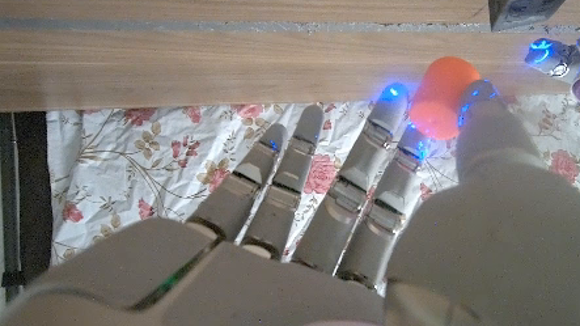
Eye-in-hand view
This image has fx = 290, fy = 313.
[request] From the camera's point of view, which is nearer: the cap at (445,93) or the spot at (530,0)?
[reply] The cap at (445,93)
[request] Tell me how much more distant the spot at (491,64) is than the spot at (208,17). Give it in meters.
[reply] Roughly 0.142 metres
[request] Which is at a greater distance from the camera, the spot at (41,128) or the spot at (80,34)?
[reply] The spot at (41,128)
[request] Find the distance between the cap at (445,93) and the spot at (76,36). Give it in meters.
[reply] Roughly 0.407 metres
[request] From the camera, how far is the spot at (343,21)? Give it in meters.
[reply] Roughly 0.363 metres
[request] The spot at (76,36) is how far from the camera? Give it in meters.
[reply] Roughly 0.377 metres
